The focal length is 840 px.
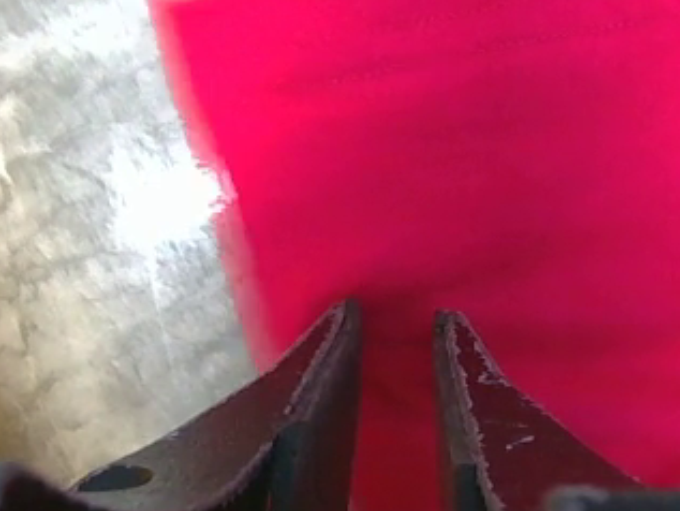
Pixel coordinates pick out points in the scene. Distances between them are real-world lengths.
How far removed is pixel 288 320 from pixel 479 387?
6.0cm

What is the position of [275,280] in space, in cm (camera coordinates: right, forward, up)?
(-1.1, 15.5, -0.4)

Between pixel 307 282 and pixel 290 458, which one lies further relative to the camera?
pixel 307 282

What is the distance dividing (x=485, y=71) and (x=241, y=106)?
0.043m

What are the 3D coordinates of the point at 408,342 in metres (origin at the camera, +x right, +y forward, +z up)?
(0.013, 0.155, -0.016)

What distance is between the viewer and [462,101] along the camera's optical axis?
5.72 inches

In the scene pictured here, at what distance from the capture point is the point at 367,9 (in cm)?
14.4

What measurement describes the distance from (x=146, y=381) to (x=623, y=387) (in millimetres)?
88

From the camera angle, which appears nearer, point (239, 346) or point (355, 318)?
point (355, 318)

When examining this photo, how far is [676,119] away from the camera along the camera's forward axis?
0.141 m

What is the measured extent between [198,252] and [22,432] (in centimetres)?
4.9

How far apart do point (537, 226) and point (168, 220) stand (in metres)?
0.066

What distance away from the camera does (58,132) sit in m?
0.153

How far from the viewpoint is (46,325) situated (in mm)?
160

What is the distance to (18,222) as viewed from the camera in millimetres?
157

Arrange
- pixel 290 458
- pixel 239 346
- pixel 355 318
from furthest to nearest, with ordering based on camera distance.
1. pixel 239 346
2. pixel 355 318
3. pixel 290 458

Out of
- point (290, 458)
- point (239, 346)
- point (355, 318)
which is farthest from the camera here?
point (239, 346)

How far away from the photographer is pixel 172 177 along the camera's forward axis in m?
0.153

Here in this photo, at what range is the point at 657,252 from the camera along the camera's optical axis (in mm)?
146

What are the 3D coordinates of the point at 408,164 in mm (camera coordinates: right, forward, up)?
(12, 148, 16)

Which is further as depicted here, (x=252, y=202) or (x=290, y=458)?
(x=252, y=202)

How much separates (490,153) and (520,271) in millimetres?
22

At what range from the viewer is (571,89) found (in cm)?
14.3
